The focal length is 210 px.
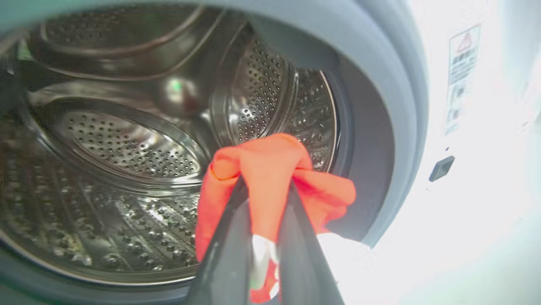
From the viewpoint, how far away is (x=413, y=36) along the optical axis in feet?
0.297

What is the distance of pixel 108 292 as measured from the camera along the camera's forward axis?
0.195 meters

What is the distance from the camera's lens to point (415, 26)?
0.088 meters

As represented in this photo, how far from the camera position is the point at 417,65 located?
0.103 meters

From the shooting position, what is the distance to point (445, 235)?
24.5cm

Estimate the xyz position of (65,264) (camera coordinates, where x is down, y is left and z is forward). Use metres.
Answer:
(0.105, 0.183, 0.179)

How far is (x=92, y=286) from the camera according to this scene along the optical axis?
18.6cm

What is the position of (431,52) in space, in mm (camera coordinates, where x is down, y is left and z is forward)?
(-47, -80, 99)

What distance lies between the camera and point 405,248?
245 millimetres

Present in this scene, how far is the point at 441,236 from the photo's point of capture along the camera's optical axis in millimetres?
244

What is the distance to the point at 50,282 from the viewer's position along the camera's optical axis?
155mm
